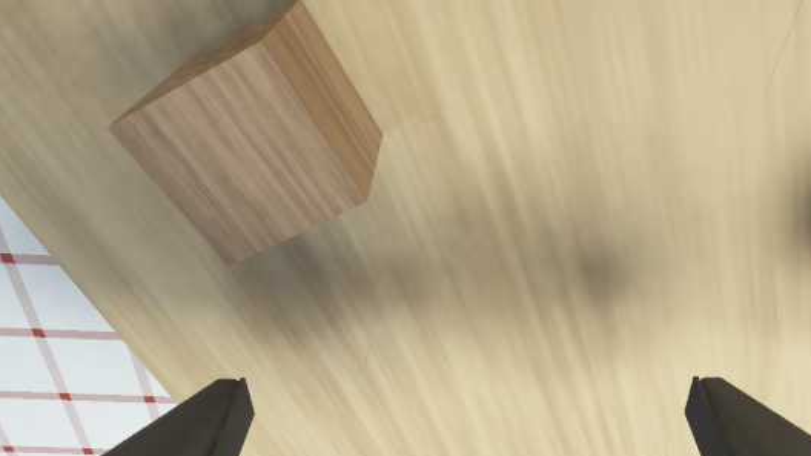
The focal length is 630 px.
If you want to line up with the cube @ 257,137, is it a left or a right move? left
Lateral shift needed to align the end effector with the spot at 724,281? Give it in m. 0.059 m to the right
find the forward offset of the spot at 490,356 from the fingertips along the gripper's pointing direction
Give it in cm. approx. 2.6 cm
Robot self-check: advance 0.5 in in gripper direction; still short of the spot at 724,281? yes
